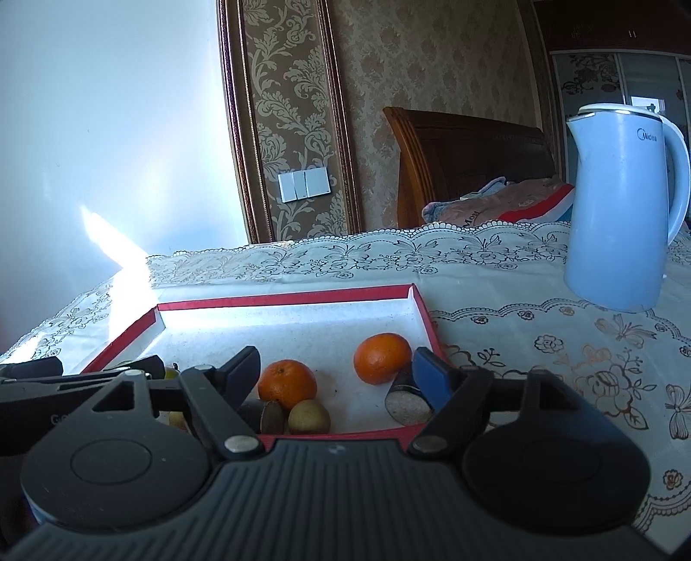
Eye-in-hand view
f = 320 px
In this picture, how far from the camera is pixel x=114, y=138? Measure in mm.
Its depth is about 695 mm.
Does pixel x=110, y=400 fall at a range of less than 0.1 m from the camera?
yes
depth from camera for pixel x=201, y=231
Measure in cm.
It's about 89.6 cm away.
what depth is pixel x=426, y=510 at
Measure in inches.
Depth: 1.5 in.
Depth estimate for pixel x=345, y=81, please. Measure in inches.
40.9 in.
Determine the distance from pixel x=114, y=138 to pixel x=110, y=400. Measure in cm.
Around 94.3 cm.
